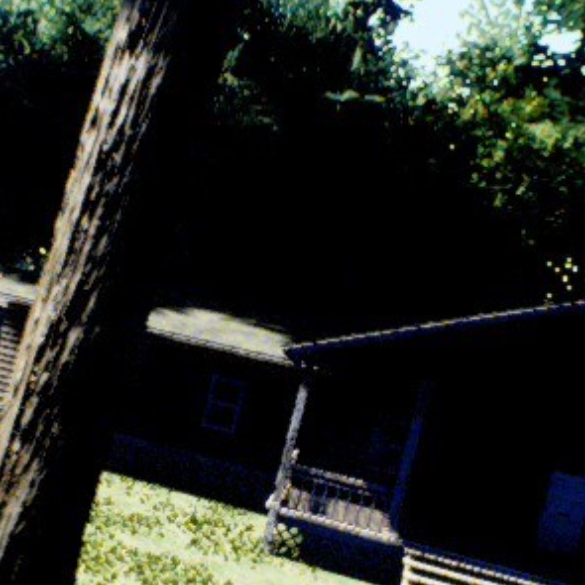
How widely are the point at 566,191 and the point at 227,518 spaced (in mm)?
20037

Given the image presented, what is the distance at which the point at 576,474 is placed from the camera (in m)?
17.9

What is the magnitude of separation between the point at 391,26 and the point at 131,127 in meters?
28.8

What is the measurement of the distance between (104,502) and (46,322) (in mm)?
12908

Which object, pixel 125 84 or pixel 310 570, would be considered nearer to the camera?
pixel 125 84

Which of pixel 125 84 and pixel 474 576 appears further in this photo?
pixel 474 576

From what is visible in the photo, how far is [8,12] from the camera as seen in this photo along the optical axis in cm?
2261

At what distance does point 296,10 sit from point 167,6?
79.8 feet

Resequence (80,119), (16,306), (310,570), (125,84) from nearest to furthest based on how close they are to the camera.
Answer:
(125,84) < (310,570) < (16,306) < (80,119)

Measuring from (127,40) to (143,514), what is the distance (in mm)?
13134

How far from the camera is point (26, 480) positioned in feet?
7.61

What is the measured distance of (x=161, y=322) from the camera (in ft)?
61.4

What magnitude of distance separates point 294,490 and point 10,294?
401 inches

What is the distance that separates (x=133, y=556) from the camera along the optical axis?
10600 mm

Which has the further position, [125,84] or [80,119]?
[80,119]

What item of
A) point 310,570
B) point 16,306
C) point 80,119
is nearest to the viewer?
point 310,570

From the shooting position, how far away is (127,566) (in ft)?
33.0

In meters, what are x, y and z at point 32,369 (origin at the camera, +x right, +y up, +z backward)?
(-1.03, -0.31, -2.40)

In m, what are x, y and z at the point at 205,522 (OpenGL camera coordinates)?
(-2.12, -5.57, -14.48)

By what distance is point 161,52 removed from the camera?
2.58 metres

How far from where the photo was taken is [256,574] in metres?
11.5

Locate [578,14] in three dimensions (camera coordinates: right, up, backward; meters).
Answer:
(10.09, 9.63, -26.71)

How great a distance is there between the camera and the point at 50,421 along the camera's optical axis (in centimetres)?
235
